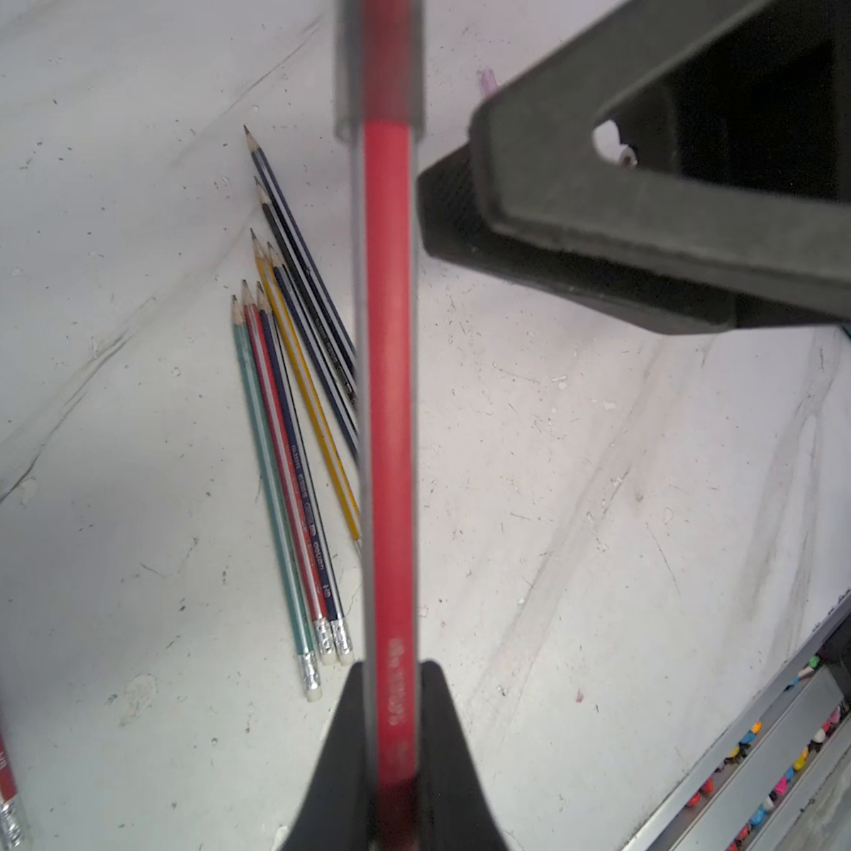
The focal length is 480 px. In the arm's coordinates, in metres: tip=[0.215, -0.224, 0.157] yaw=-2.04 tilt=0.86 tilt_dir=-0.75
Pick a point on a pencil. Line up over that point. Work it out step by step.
Pencil: at (300, 625)
Spot straight below the gripper: (309, 642)
Gap right in the image ≈ -0.005 m
Gap up in the image ≈ 0.007 m
Image right, in the arm's axes = (cos(yaw), sin(yaw)) = (cos(-2.04), sin(-2.04)) = (-0.452, -0.892)
Image up, in the arm's axes = (-sin(yaw), cos(yaw)) = (0.892, -0.452)
Move = gap right × image right + gap up × image up = -0.005 × (-0.452, -0.892) + 0.007 × (0.892, -0.452) = (0.009, 0.001) m
Goal = tip + move = (0.215, -0.224) + (0.009, 0.001) = (0.224, -0.223) m
Distance to move = √(0.009² + 0.001²) = 0.009 m
Lined up before the move (within 0.02 m)? 0.009 < 0.02, so yes
